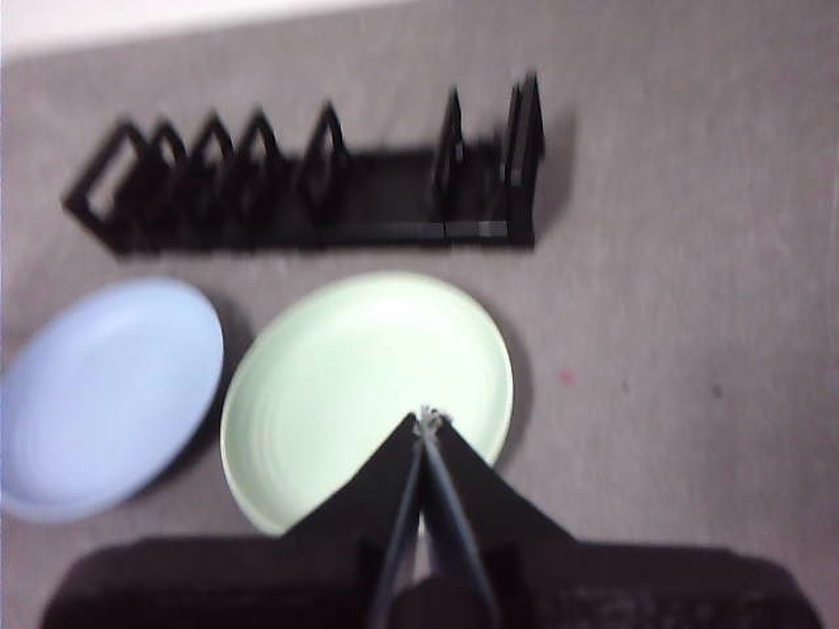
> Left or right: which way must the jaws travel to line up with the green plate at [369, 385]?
Left
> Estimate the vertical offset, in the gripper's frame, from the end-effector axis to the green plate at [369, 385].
0.129 m down
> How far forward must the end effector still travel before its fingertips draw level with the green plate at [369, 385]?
0.270 m
